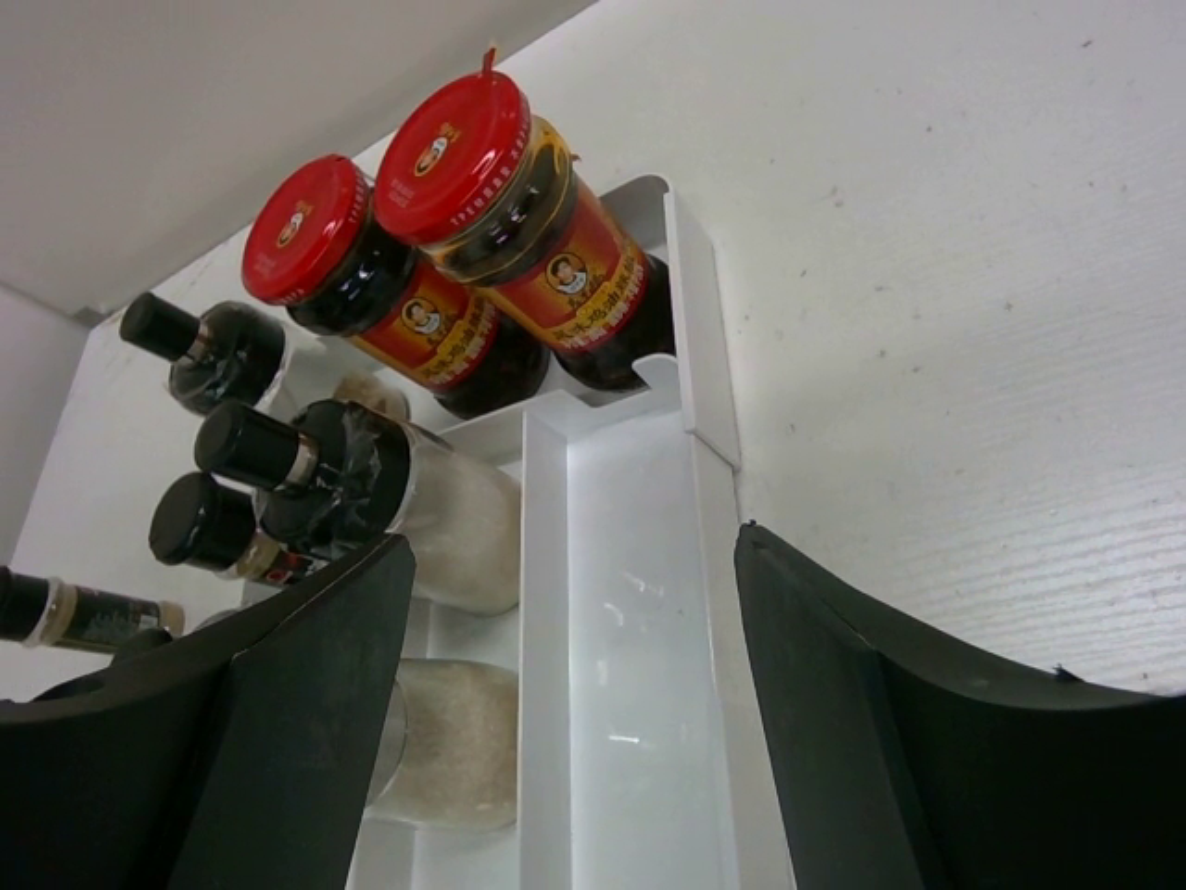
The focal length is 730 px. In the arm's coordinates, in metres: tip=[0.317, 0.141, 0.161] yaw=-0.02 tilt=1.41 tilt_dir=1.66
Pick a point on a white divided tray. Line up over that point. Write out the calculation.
White divided tray: at (643, 770)
Going straight down, the gripper lands at: (804, 668)
Gap right in the image ≈ -0.063 m
Gap up in the image ≈ -0.028 m
Image right, in the arm's axes = (cos(yaw), sin(yaw)) = (cos(-0.02), sin(-0.02)) = (1.000, -0.020)
Image up, in the arm's axes = (-sin(yaw), cos(yaw)) = (0.020, 1.000)
Move = gap right * image right + gap up * image up = -0.063 * (1.000, -0.020) + (-0.028) * (0.020, 1.000) = (-0.064, -0.027) m
Target = tip + move = (0.317, 0.141) + (-0.064, -0.027) = (0.253, 0.114) m
Length of the move = sqrt((-0.064)^2 + (-0.027)^2) = 0.069 m
Already lined up (within 0.02 m)? 0.069 >= 0.02, so no
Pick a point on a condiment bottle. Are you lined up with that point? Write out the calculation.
Condiment bottle: at (479, 186)
Going straight down, the gripper lands at: (804, 668)
Gap right in the image ≈ -0.036 m
Gap up in the image ≈ 0.128 m
Image right, in the arm's axes = (cos(yaw), sin(yaw)) = (cos(-0.02), sin(-0.02)) = (1.000, -0.020)
Image up, in the arm's axes = (-sin(yaw), cos(yaw)) = (0.020, 1.000)
Move = gap right * image right + gap up * image up = -0.036 * (1.000, -0.020) + 0.128 * (0.020, 1.000) = (-0.033, 0.129) m
Target = tip + move = (0.317, 0.141) + (-0.033, 0.129) = (0.284, 0.270) m
Length of the move = sqrt((-0.033)^2 + 0.129^2) = 0.133 m
Lined up (within 0.02 m)? 0.133 >= 0.02, so no
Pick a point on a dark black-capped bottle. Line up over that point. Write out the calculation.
Dark black-capped bottle: at (43, 610)
Going straight down, the gripper lands at: (804, 668)
Gap right in the image ≈ -0.400 m
Gap up in the image ≈ 0.066 m
Image right, in the arm's axes = (cos(yaw), sin(yaw)) = (cos(-0.02), sin(-0.02)) = (1.000, -0.020)
Image up, in the arm's axes = (-sin(yaw), cos(yaw)) = (0.020, 1.000)
Move = gap right * image right + gap up * image up = -0.400 * (1.000, -0.020) + 0.066 * (0.020, 1.000) = (-0.399, 0.074) m
Target = tip + move = (0.317, 0.141) + (-0.399, 0.074) = (-0.082, 0.215) m
Length of the move = sqrt((-0.399)^2 + 0.074^2) = 0.406 m
Already lined up (within 0.02 m)? 0.406 >= 0.02, so no
